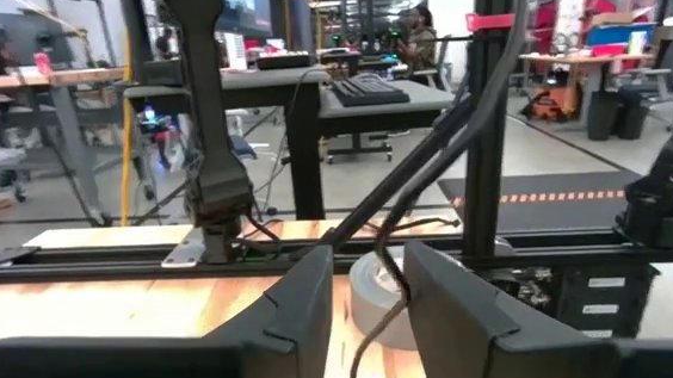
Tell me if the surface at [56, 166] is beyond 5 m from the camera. no
